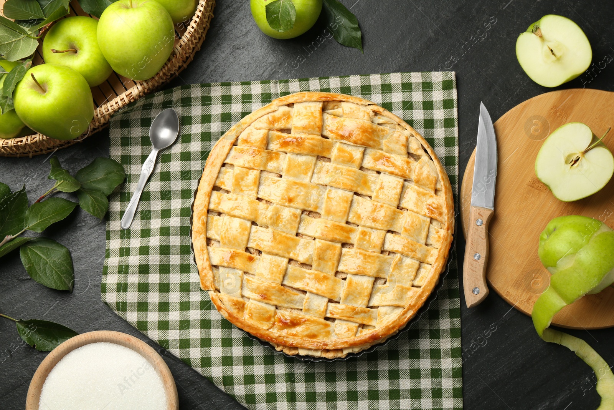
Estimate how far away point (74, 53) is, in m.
1.053
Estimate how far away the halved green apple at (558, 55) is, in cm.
105.6
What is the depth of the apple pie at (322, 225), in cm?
101.9
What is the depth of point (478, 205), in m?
1.049
